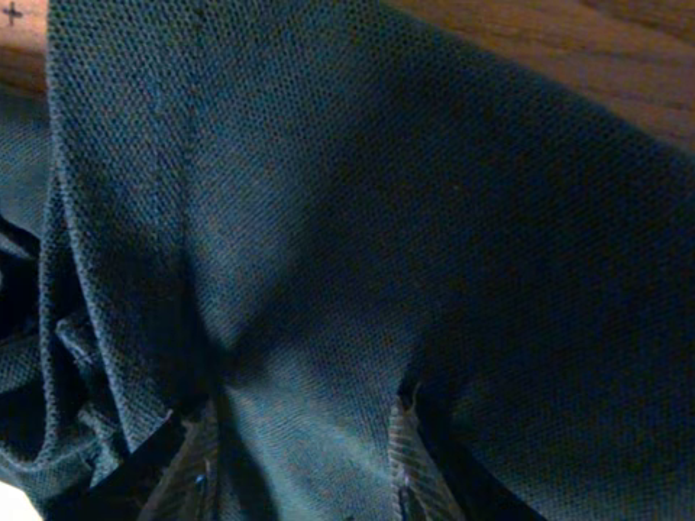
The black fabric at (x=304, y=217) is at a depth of 91mm.
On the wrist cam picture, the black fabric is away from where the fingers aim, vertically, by 40mm up.
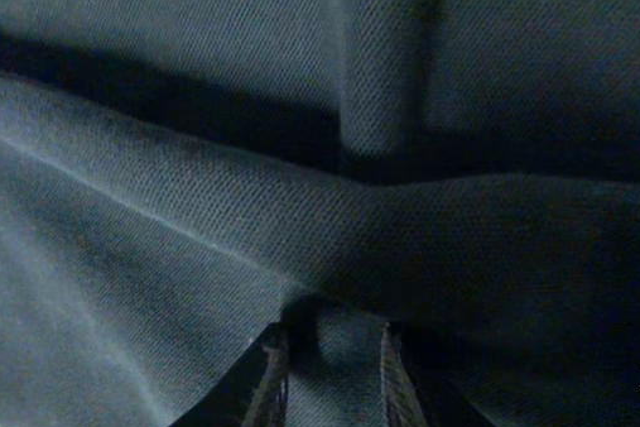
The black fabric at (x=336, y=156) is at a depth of 91mm.
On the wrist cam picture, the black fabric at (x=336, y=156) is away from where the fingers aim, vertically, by 43mm up.
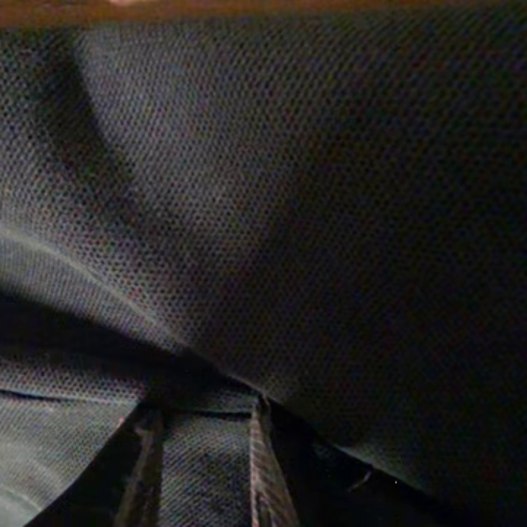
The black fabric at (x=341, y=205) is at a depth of 68mm.
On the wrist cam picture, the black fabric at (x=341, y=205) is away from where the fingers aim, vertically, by 50mm up.
